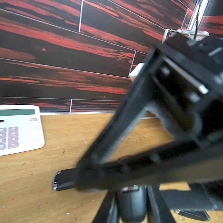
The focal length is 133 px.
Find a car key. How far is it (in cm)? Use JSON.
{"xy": [132, 210], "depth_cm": 6.9}
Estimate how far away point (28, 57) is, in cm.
39.5
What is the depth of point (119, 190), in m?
0.070
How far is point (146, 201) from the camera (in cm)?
7.4
